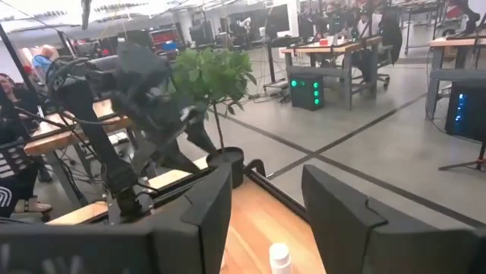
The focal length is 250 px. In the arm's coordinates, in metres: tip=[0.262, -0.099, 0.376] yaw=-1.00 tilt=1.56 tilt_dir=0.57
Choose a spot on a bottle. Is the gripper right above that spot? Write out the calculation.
Bottle: at (282, 259)
Spot straight below the gripper: below the image
Gap right in the image ≈ 0.002 m
Gap up in the image ≈ 0.239 m
Image right, in the arm's axes = (cos(yaw), sin(yaw)) = (cos(-1.00), sin(-1.00)) = (0.540, -0.841)
Image up, in the arm's axes = (-sin(yaw), cos(yaw)) = (0.841, 0.540)
Move = gap right × image right + gap up × image up = 0.002 × (0.540, -0.841) + 0.239 × (0.841, 0.540) = (0.202, 0.127) m
Target = tip + move = (0.262, -0.099) + (0.202, 0.127) = (0.464, 0.028) m
Length of the move = √(0.202² + 0.127²) = 0.239 m
Lined up (within 0.02 m)? 0.239 ≥ 0.02, so no
